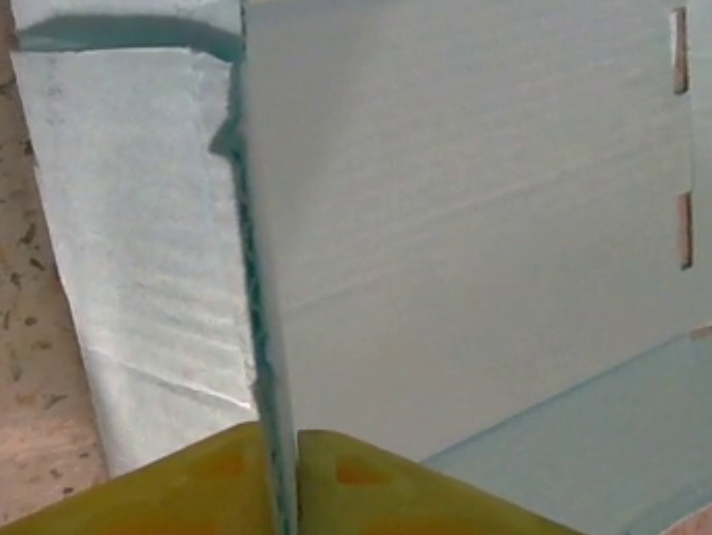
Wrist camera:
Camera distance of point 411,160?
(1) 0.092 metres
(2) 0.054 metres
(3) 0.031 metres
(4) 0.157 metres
(4) 0.157 metres

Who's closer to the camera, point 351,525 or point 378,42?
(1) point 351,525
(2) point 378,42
(1) point 351,525

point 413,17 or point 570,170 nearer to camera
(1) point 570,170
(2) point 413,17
(2) point 413,17

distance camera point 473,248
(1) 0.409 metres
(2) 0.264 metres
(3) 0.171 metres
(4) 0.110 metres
(3) 0.171 metres

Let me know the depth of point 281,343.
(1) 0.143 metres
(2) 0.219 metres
(1) 0.143 metres

